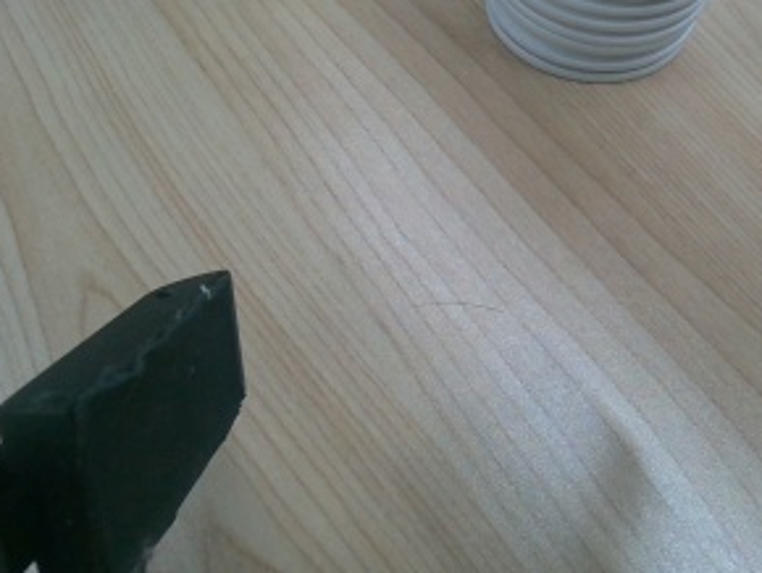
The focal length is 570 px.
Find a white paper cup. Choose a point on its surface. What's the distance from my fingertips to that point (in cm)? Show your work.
Where the fingertips would meet: pixel (503, 301), depth ≈ 11.2 cm
White paper cup: pixel (592, 1), depth ≈ 16.1 cm
Forward = object depth − fingertip depth = 16.1 − 11.2 = 4.9 cm
Right of the fingertips ≈ 2.9 cm
Down from the fingertips ≈ -8.1 cm
Distance = √(forward² + right² + down²) = √(4.9² + 2.9² + (-8.1)²) = 9.9 cm
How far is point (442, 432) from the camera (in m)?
0.136
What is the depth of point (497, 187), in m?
0.168
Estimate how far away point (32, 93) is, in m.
0.178
